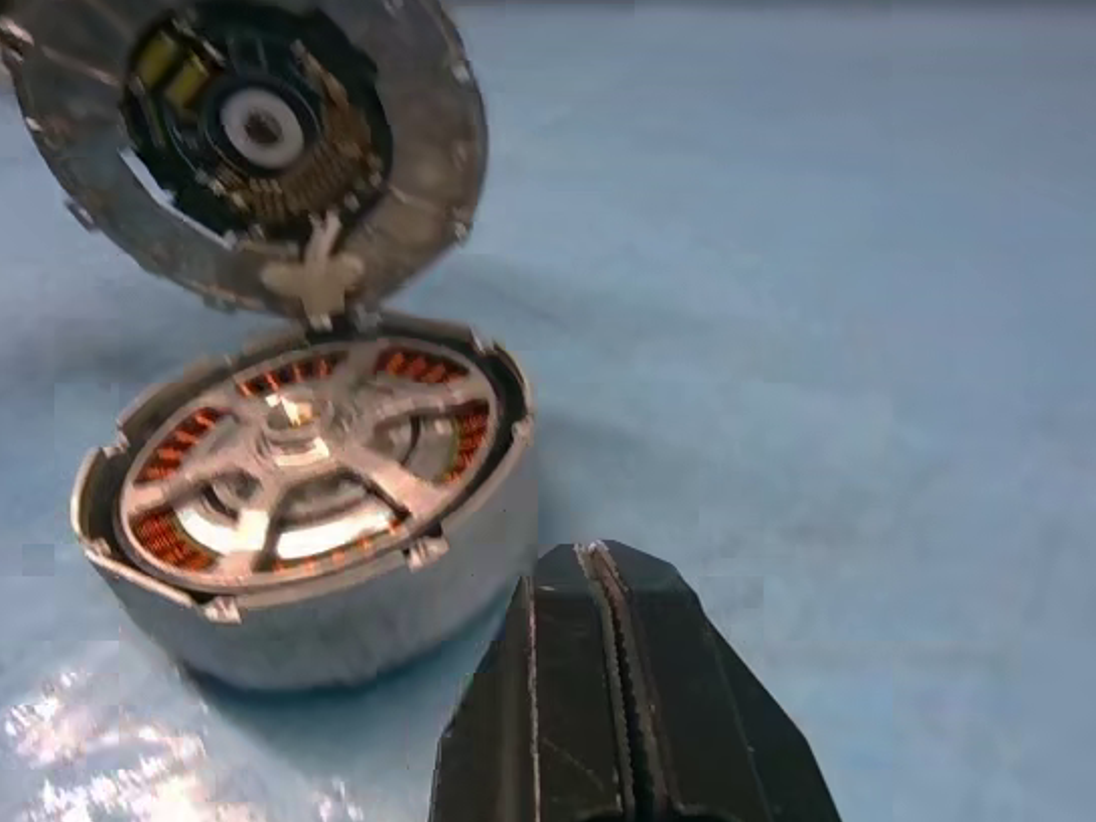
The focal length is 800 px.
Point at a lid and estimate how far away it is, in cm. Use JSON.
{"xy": [279, 152], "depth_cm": 17.7}
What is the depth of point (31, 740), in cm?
16.6
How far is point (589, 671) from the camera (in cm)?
7.1
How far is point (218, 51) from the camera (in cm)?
16.2
